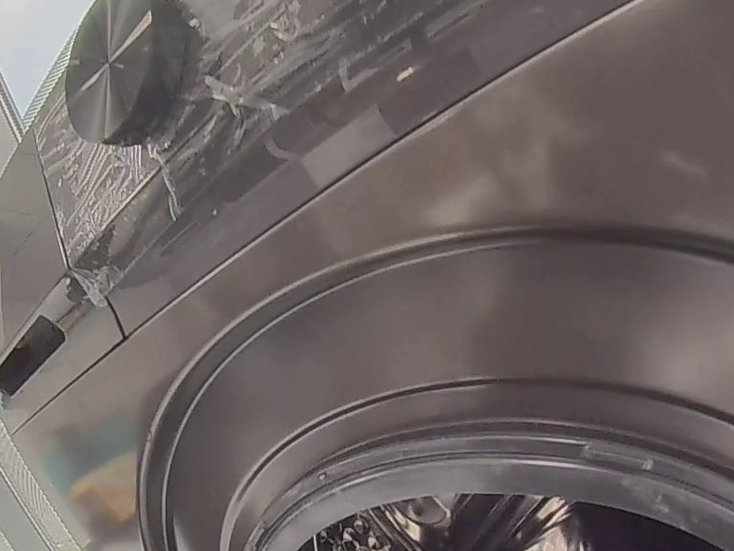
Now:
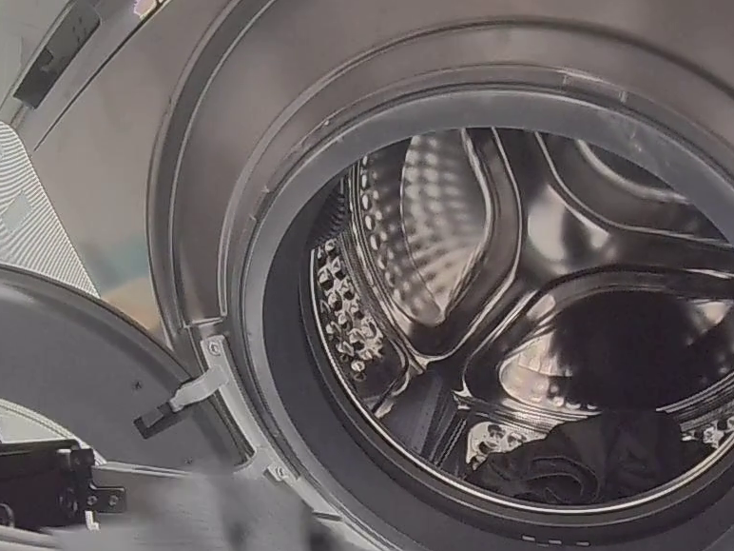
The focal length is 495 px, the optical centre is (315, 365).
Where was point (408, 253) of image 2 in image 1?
hidden
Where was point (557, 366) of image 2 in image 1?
out of view
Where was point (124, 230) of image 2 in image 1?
[116, 525]
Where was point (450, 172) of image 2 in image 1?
hidden
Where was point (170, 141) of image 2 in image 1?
[154, 461]
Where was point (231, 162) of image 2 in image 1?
[221, 486]
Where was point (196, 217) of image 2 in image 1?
[190, 527]
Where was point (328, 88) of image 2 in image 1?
[316, 435]
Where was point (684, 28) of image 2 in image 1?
[706, 379]
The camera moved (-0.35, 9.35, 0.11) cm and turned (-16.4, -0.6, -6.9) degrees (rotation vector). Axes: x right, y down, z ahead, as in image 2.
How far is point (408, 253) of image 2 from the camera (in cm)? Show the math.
Match in image 1: hidden, so can't triangulate
Estimated depth ~ 56.1 cm
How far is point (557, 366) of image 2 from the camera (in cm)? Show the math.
Match in image 1: out of view, so can't triangulate
Estimated depth ~ 54.1 cm
